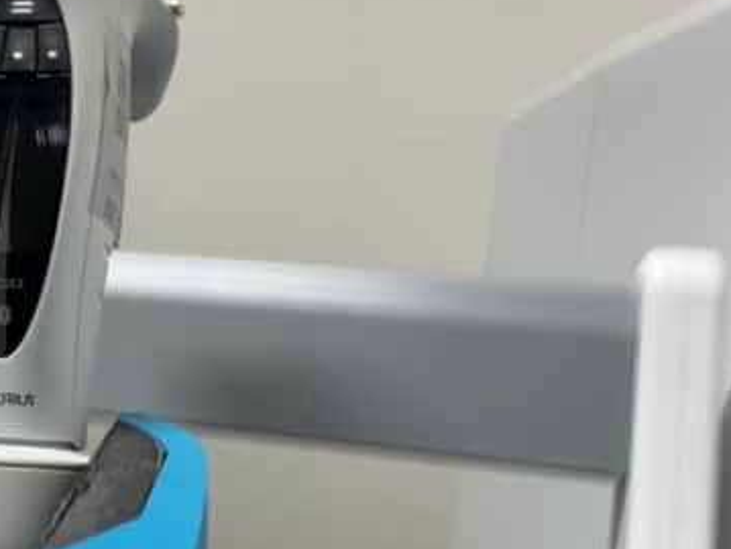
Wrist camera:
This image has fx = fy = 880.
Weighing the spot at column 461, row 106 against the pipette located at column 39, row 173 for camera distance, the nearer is the pipette located at column 39, row 173.
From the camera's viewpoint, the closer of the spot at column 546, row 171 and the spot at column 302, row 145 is the spot at column 546, row 171.
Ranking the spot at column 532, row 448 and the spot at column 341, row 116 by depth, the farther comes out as the spot at column 341, row 116.
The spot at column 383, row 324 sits 25.1 cm from the camera.
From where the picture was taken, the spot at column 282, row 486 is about 89.4 cm away.
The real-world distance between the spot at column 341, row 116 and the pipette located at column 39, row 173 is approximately 80.6 cm.
